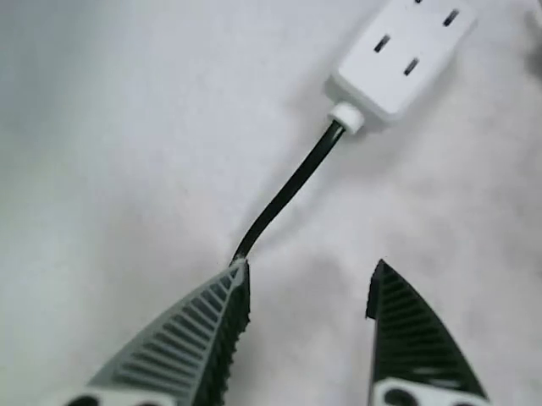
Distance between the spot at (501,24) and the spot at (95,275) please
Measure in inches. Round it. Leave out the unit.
8
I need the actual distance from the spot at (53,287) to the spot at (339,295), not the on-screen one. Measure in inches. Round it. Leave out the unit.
6
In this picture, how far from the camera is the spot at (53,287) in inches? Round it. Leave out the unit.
8
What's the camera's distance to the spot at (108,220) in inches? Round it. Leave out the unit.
8
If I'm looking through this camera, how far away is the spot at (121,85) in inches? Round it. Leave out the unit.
8
